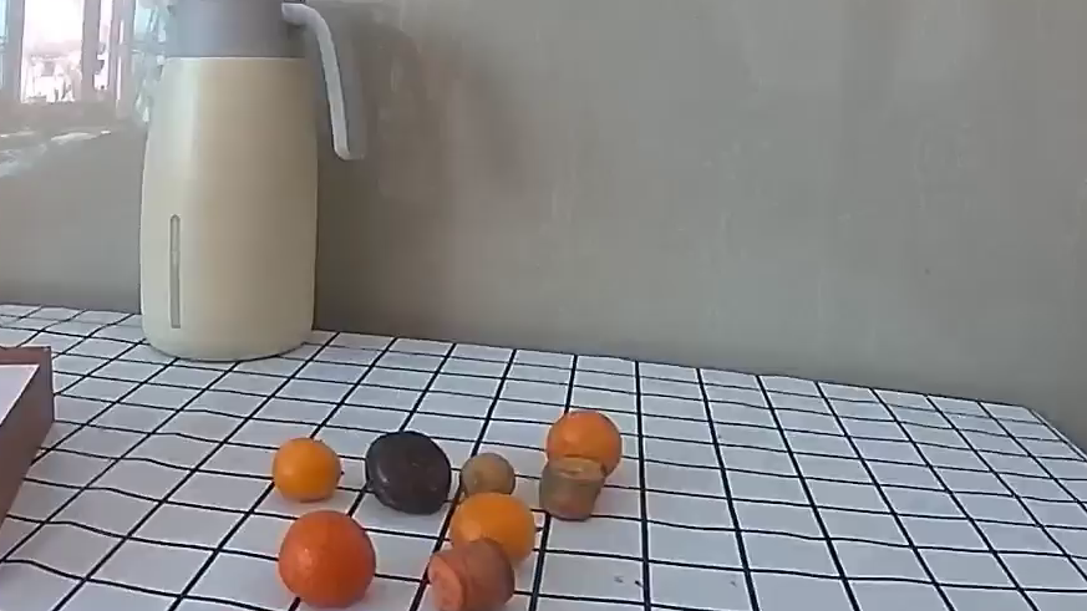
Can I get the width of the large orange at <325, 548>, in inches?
I'd put it at 1.5 in.

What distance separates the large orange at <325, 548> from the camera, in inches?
The camera is 13.8 in from the large orange at <325, 548>.

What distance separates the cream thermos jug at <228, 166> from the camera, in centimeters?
Looks like 58.2 cm.

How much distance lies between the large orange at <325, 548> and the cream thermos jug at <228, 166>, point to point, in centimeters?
Roughly 35.5 cm.

